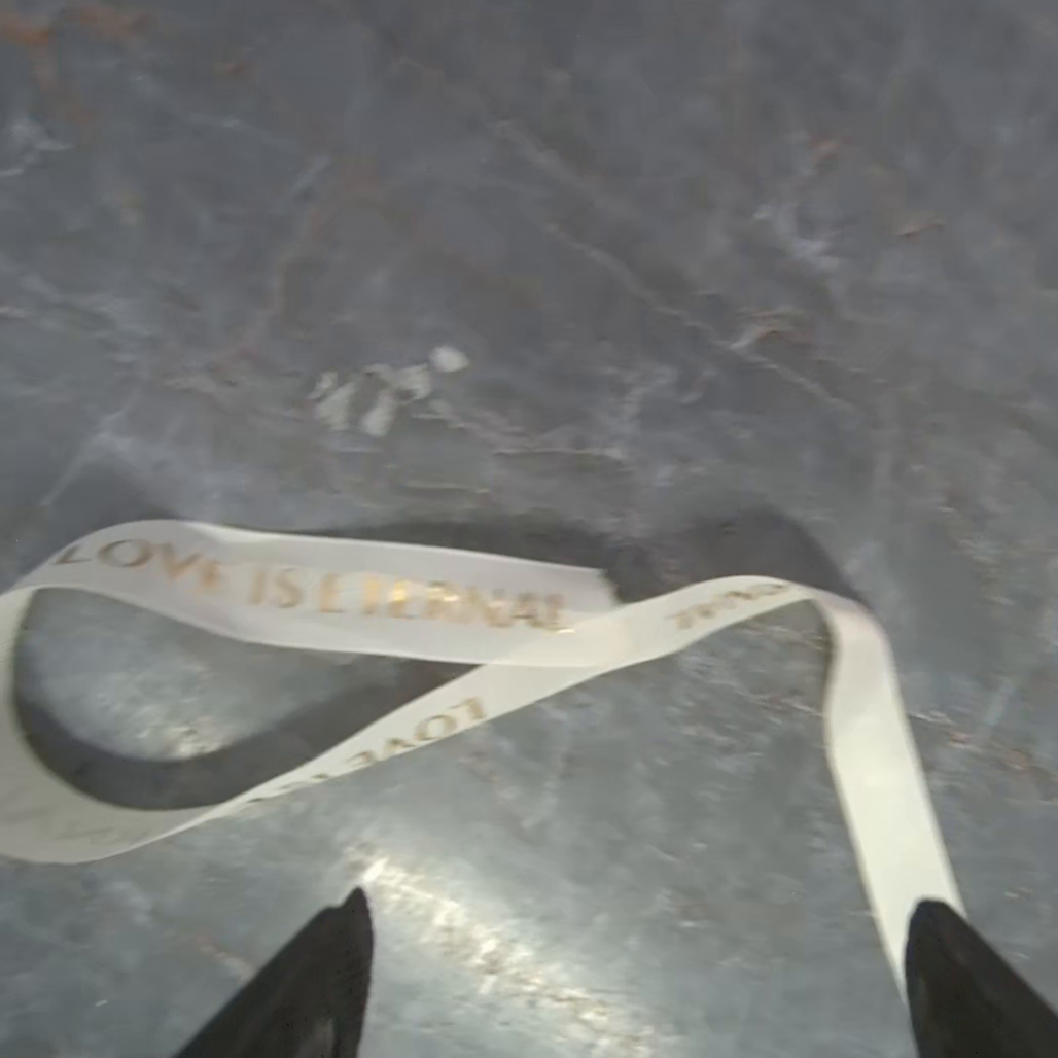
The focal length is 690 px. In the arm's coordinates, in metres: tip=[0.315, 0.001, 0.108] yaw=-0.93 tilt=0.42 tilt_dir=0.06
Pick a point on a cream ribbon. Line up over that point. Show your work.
Cream ribbon: at (522, 618)
Going straight down, the gripper lands at: (526, 709)
Error right in the image ≈ -0.001 m
Error up in the image ≈ 0.026 m
Image right, in the arm's axes = (cos(yaw), sin(yaw)) = (cos(-0.93), sin(-0.93)) = (0.598, -0.802)
Image up, in the arm's axes = (-sin(yaw), cos(yaw)) = (0.802, 0.598)
Move = error right * image right + error up * image up = -0.001 * (0.598, -0.802) + 0.026 * (0.802, 0.598) = (0.020, 0.016) m
Goal = tip + move = (0.315, 0.001) + (0.020, 0.016) = (0.335, 0.017) m
Length of the move = sqrt(0.020^2 + 0.016^2) = 0.026 m
Lined up to begin with (within 0.02 m)? 0.026 >= 0.02, so no
